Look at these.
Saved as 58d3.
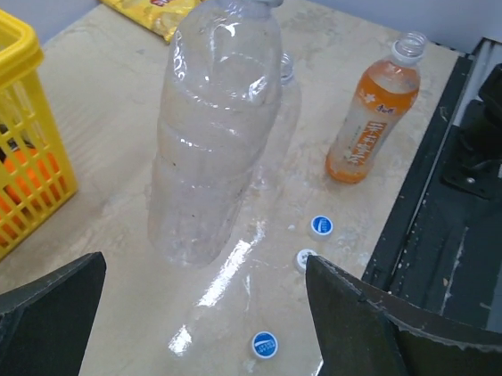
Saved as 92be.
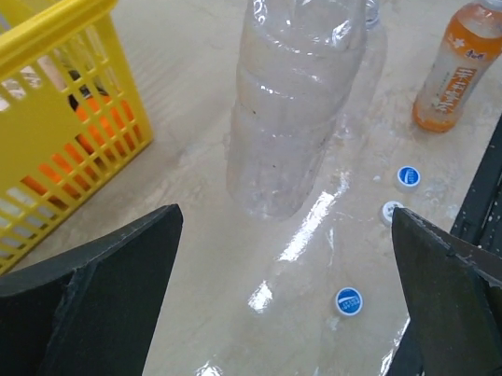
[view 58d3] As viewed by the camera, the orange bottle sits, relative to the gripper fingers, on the right.
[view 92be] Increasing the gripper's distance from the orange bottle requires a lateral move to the left.
